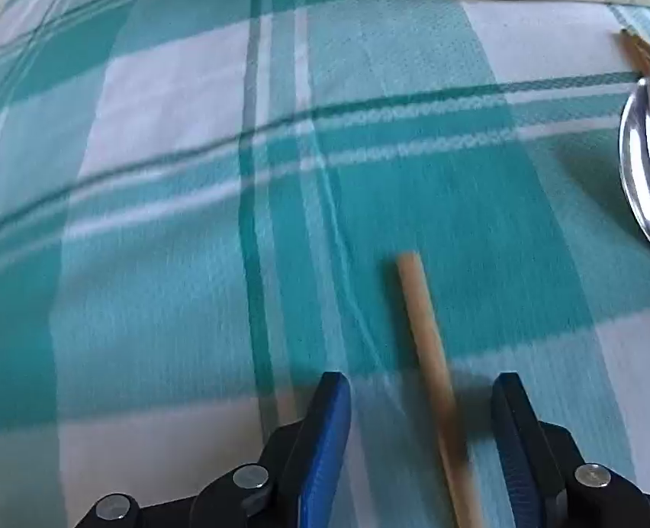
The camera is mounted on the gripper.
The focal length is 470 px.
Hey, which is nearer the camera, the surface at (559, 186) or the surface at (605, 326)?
The surface at (605, 326), by the look of it.
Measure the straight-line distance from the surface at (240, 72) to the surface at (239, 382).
Around 128 millimetres.
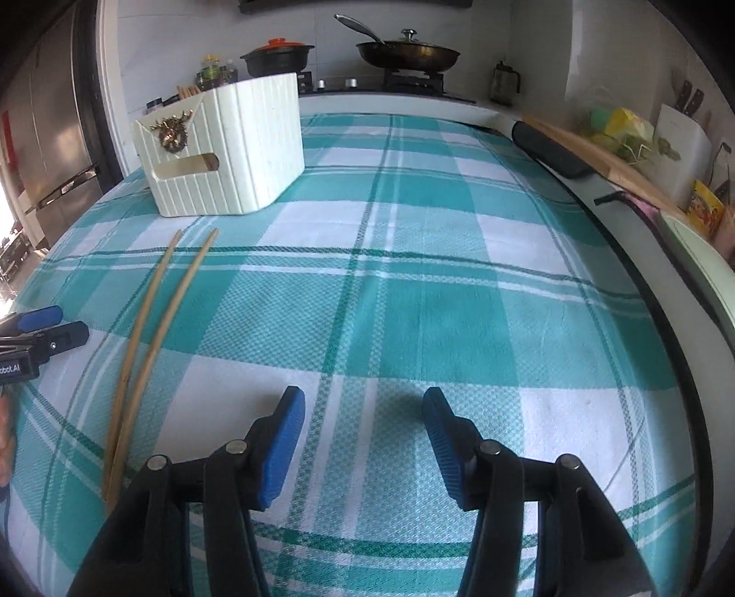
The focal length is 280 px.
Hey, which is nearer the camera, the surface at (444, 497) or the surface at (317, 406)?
The surface at (444, 497), by the look of it.
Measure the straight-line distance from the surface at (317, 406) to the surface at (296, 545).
Around 65 millimetres.
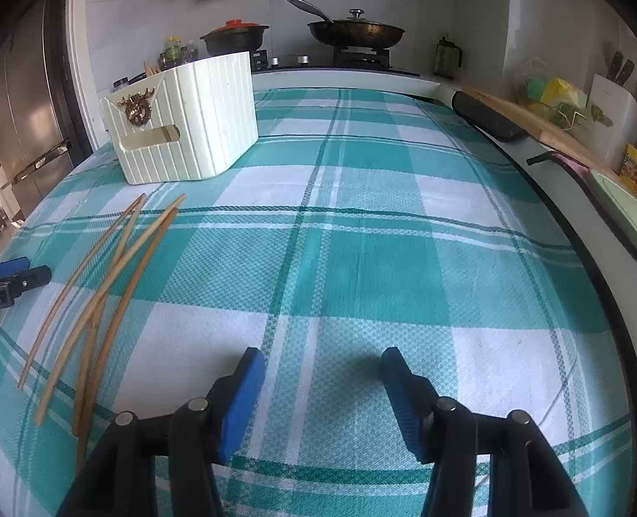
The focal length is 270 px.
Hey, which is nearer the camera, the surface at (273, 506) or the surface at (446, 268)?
The surface at (273, 506), by the look of it.
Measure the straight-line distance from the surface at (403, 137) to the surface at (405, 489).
Around 371 millimetres.
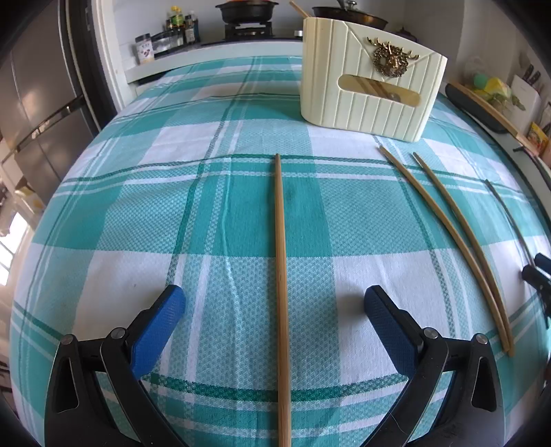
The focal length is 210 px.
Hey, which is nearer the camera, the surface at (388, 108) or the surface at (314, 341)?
The surface at (314, 341), by the look of it.
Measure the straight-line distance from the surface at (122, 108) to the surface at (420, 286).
Around 815 millimetres.
